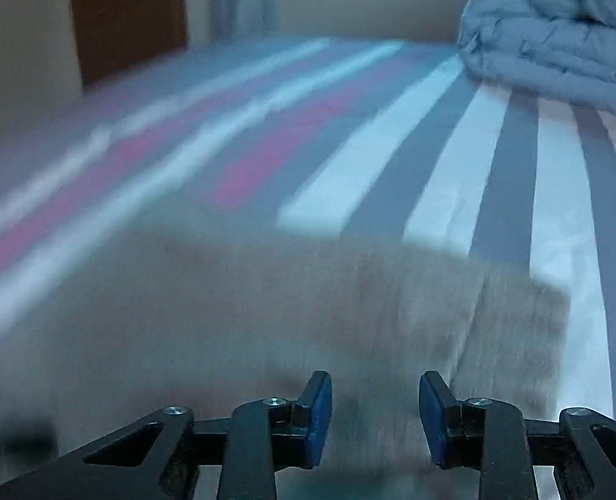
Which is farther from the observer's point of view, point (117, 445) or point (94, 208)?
point (94, 208)

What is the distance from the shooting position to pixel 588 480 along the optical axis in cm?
5.6

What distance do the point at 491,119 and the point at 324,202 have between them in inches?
11.99

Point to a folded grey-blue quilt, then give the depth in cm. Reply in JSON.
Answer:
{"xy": [602, 44], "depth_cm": 57.8}

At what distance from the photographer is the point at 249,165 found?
0.448 metres

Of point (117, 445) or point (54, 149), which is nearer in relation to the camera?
point (117, 445)

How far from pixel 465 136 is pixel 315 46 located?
2.258ft

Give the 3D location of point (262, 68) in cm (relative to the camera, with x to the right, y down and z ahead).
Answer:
(-9.9, -35.9, 84.3)

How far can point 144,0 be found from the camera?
1.816m

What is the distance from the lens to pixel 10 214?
420mm

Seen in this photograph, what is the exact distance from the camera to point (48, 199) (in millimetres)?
437

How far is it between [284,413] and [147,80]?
3.081 feet

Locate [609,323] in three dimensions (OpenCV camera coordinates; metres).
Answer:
(0.178, 0.042, 0.222)

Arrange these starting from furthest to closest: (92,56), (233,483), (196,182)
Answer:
1. (92,56)
2. (196,182)
3. (233,483)

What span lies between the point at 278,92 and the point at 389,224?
42.2cm

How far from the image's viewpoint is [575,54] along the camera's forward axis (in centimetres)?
60.8

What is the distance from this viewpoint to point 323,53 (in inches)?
36.80

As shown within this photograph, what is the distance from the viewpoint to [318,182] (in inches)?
15.89
